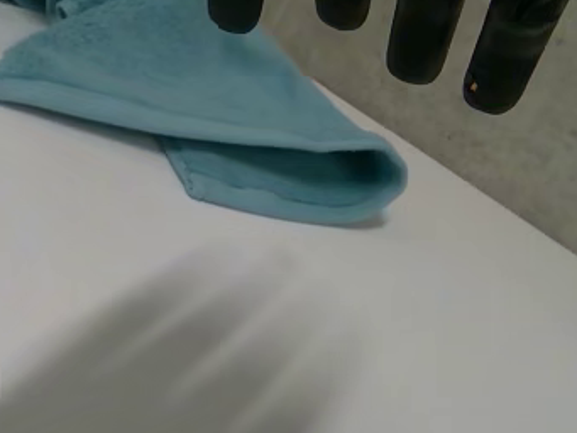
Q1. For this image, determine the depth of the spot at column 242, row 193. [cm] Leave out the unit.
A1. 36.7

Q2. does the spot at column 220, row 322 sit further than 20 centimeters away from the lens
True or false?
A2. True.

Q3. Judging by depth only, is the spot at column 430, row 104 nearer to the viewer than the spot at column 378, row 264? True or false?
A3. False.

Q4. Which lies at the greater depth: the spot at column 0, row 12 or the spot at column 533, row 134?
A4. spot at column 533, row 134

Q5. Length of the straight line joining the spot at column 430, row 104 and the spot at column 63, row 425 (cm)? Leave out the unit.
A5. 52.4

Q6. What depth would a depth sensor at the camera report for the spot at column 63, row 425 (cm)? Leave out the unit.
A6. 19.4

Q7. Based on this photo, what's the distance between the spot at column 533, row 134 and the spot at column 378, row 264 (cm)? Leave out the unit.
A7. 29.8

